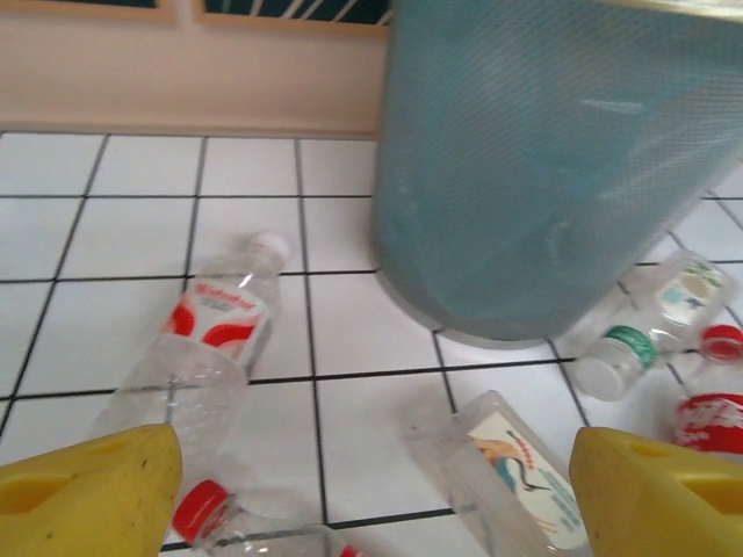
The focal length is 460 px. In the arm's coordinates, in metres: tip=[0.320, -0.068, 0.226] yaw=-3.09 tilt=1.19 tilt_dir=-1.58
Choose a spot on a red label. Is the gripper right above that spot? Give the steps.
Red label: at (215, 337)
Spot straight below the gripper: below the picture
Error right in the picture ~ -0.075 m
Error up in the picture ~ 0.123 m
Picture right, in the arm's axes = (cos(yaw), sin(yaw)) = (cos(-3.09), sin(-3.09)) = (-0.999, -0.052)
Picture up, in the arm's axes = (-sin(yaw), cos(yaw)) = (0.052, -0.999)
Move = error right * picture right + error up * picture up = -0.075 * (-0.999, -0.052) + 0.123 * (0.052, -0.999) = (0.081, -0.119) m
Target = tip + move = (0.320, -0.068) + (0.081, -0.119) = (0.401, -0.187) m
Distance to move = sqrt(0.081**2 + (-0.119)**2) = 0.144 m
Lined up (within 0.02 m)? 0.144 >= 0.02, so no
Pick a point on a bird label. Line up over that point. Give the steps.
Bird label: at (523, 476)
Spot straight below the gripper: below the picture
Error right in the picture ~ 0.106 m
Error up in the picture ~ 0.050 m
Picture right, in the arm's axes = (cos(yaw), sin(yaw)) = (cos(-3.09), sin(-3.09)) = (-0.999, -0.052)
Picture up, in the arm's axes = (-sin(yaw), cos(yaw)) = (0.052, -0.999)
Move = error right * picture right + error up * picture up = 0.106 * (-0.999, -0.052) + 0.050 * (0.052, -0.999) = (-0.103, -0.055) m
Target = tip + move = (0.320, -0.068) + (-0.103, -0.055) = (0.217, -0.123) m
Distance to move = sqrt((-0.103)**2 + (-0.055)**2) = 0.117 m
Lined up already (within 0.02 m)? 0.117 >= 0.02, so no
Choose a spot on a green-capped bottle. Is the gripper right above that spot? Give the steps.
Green-capped bottle: at (644, 337)
Spot straight below the gripper: below the picture
Error right in the picture ~ 0.228 m
Error up in the picture ~ 0.158 m
Picture right, in the arm's axes = (cos(yaw), sin(yaw)) = (cos(-3.09), sin(-3.09)) = (-0.999, -0.052)
Picture up, in the arm's axes = (-sin(yaw), cos(yaw)) = (0.052, -0.999)
Move = error right * picture right + error up * picture up = 0.228 * (-0.999, -0.052) + 0.158 * (0.052, -0.999) = (-0.220, -0.170) m
Target = tip + move = (0.320, -0.068) + (-0.220, -0.170) = (0.100, -0.238) m
Distance to move = sqrt((-0.220)**2 + (-0.170)**2) = 0.278 m
Lined up (within 0.02 m)? 0.278 >= 0.02, so no
